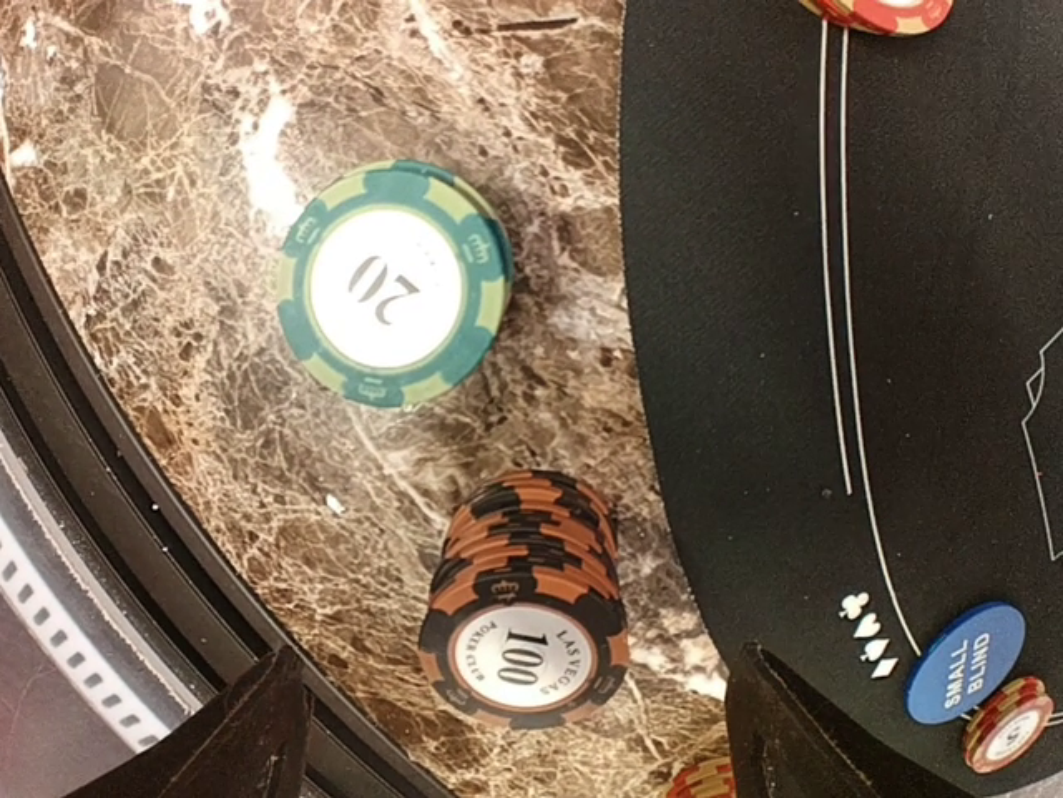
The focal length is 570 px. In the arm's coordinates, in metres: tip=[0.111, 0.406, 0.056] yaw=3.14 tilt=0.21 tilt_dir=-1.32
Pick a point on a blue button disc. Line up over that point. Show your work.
Blue button disc: at (972, 657)
Spot straight below the gripper: (520, 670)
Error right in the picture ≈ 0.143 m
Error up in the picture ≈ -0.039 m, ignoring height (the point only appears above the landing spot because of the viewpoint)
Picture right, in the arm's axes = (cos(yaw), sin(yaw)) = (cos(3.14), sin(3.14)) = (-1.000, 0.002)
Picture up, in the arm's axes = (-sin(yaw), cos(yaw)) = (-0.002, -1.000)
Move = error right * picture right + error up * picture up = 0.143 * (-1.000, 0.002) + (-0.039) * (-0.002, -1.000) = (-0.143, 0.039) m
Target = tip + move = (0.111, 0.406) + (-0.143, 0.039) = (-0.032, 0.445) m
Distance to move = sqrt((-0.143)^2 + 0.039^2) = 0.148 m
Lined up to begin with (within 0.02 m)? 0.148 >= 0.02, so no
